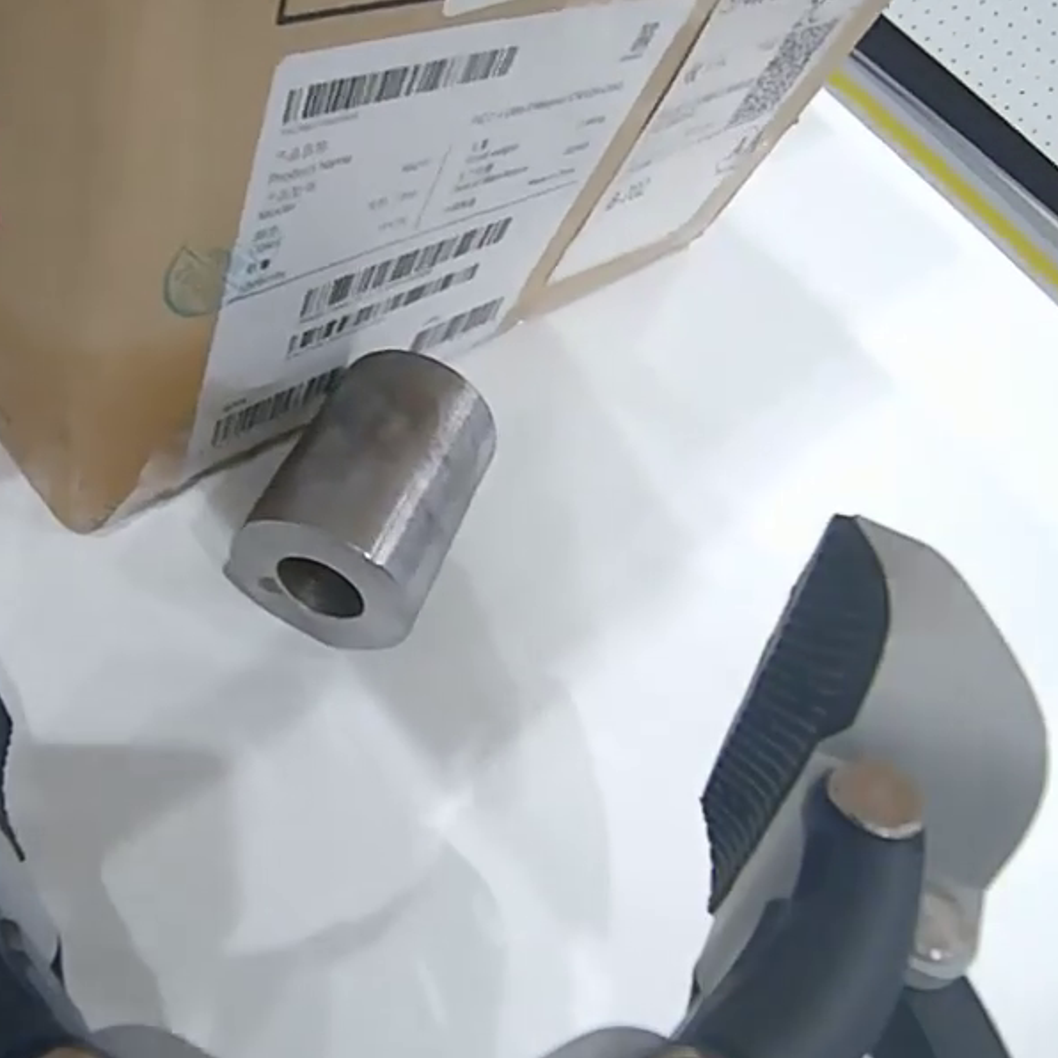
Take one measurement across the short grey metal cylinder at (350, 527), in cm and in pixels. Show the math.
True size ≈ 6.1 cm
Edges: (300, 629), (434, 361)
Size in pixels = √((434 − 300)² + (629 − 361)²) = 300 px
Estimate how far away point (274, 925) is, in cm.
15.4
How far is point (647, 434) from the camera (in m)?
0.242
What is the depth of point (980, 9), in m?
1.881
